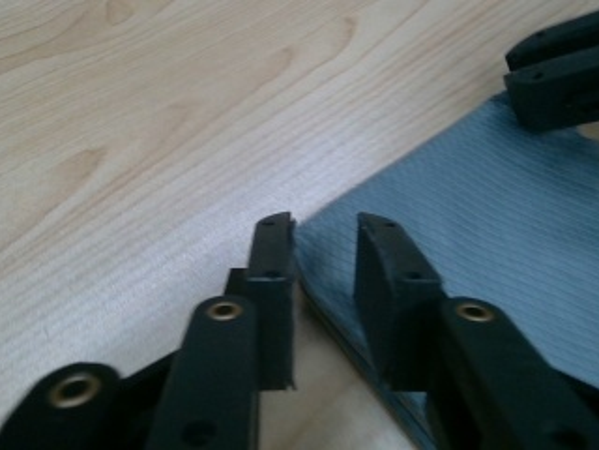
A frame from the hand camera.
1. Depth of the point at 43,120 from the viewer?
approximately 14.0 cm
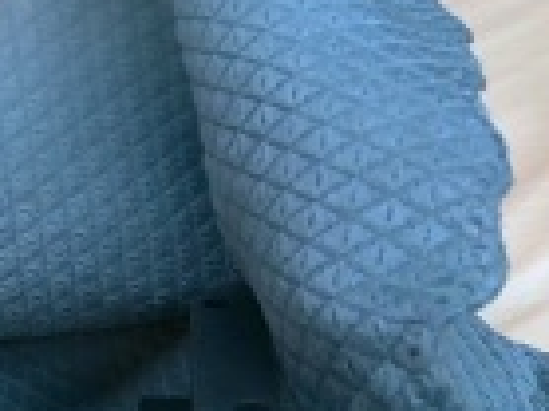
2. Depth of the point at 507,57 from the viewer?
approximately 22.2 cm
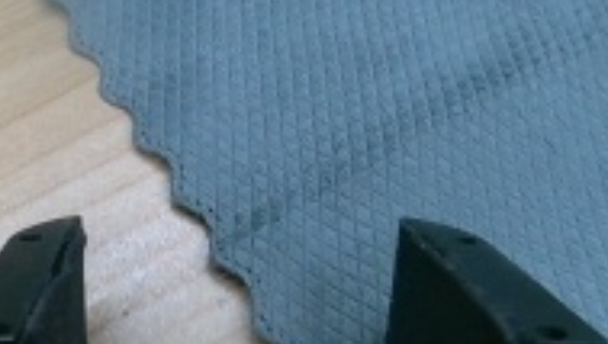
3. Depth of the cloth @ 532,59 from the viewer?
approximately 15.0 cm
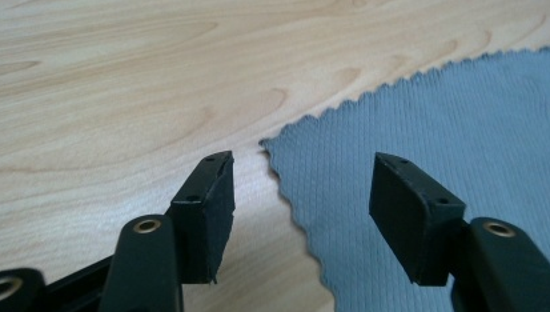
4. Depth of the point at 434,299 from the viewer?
approximately 12.0 cm
